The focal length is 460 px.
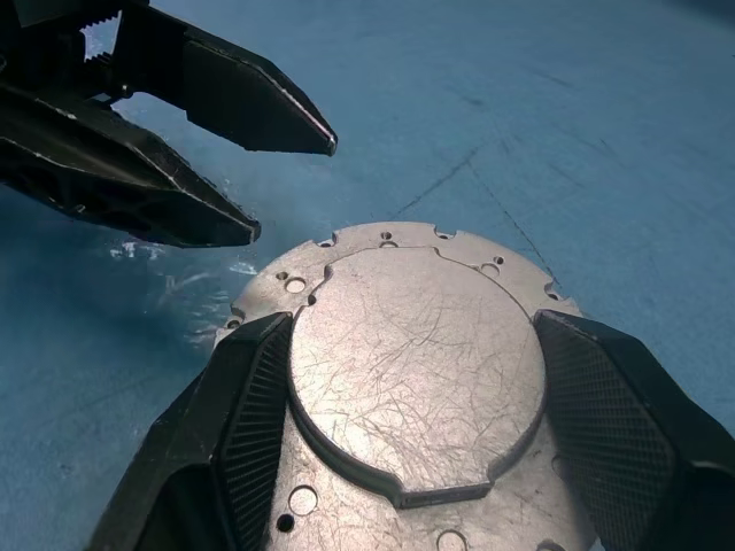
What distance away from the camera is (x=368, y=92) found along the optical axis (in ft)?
0.749

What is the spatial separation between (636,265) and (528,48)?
17.3 cm

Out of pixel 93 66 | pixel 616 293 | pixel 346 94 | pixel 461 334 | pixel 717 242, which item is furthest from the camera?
pixel 346 94

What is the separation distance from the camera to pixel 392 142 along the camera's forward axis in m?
0.206

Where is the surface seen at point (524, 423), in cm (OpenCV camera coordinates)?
(3.1, 2.8, 8.6)

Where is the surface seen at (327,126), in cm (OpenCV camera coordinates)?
(-0.9, -4.2, 12.7)

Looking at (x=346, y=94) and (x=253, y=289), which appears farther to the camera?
(x=346, y=94)

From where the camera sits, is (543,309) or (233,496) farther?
(543,309)

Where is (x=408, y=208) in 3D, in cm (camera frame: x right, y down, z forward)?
(1.9, -2.7, 18.2)

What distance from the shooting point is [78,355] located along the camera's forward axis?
0.131m

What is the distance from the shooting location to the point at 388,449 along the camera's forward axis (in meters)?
0.081

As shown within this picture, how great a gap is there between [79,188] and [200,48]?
2.18 inches

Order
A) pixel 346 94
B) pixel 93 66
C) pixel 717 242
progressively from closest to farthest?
pixel 93 66
pixel 717 242
pixel 346 94

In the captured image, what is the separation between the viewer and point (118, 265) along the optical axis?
150 millimetres

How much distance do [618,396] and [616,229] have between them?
0.137 metres

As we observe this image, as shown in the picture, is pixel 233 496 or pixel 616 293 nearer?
pixel 233 496

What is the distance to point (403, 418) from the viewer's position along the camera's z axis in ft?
0.280

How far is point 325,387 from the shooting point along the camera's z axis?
3.50 inches

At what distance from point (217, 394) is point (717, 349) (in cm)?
17.0

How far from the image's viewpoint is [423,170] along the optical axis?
197 millimetres

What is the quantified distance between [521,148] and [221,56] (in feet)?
0.480

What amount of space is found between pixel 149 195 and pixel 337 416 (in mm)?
58

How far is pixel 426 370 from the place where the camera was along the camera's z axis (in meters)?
0.092
